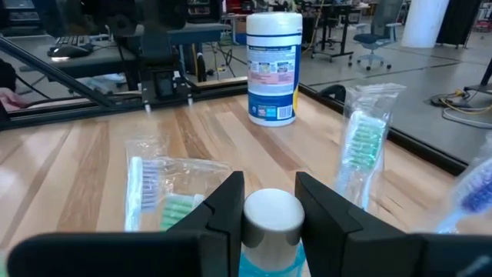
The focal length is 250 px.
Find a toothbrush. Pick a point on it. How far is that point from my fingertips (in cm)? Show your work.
Where the fingertips would meet: at (270, 182), depth ≈ 10.9 cm
Toothbrush: at (366, 128), depth ≈ 12.7 cm
Ahead = object depth − fingertip depth = 12.7 − 10.9 = 1.8 cm
Right of the fingertips ≈ 5.1 cm
Down from the fingertips ≈ -2.4 cm
Straight-line distance = √(ahead² + right² + down²) = √(1.8² + 5.1² + (-2.4)²) = 5.9 cm
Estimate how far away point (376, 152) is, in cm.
12.7
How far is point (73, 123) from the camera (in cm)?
57.4
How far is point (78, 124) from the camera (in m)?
0.569
